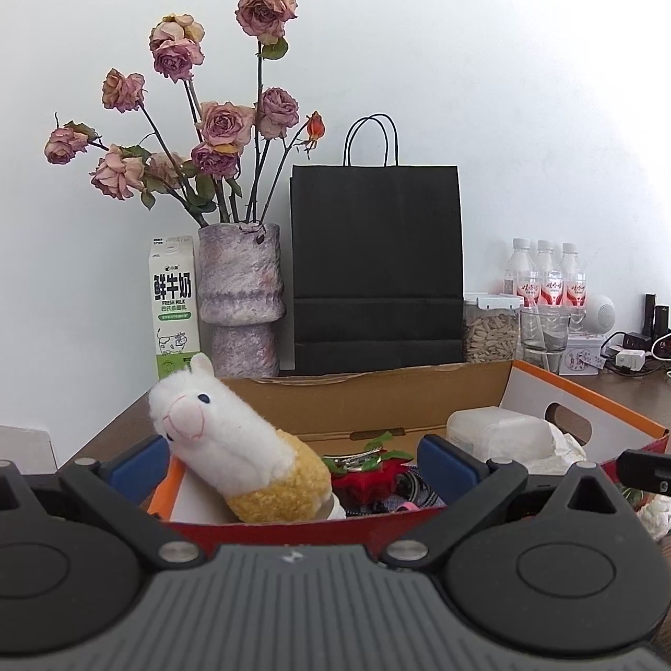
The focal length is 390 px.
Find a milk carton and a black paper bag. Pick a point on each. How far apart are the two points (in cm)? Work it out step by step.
Milk carton: at (173, 306), depth ≈ 58.7 cm
Black paper bag: at (378, 269), depth ≈ 55.1 cm
Offset in the image plane ≈ 31.4 cm
Depth offset = 58.7 - 55.1 = 3.6 cm
Straight-line distance = √(offset in the image plane² + depth offset²) = √(31.4² + 3.6²) = 31.6 cm
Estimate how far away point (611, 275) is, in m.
0.628
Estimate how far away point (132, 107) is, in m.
0.453
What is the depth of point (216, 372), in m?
0.601
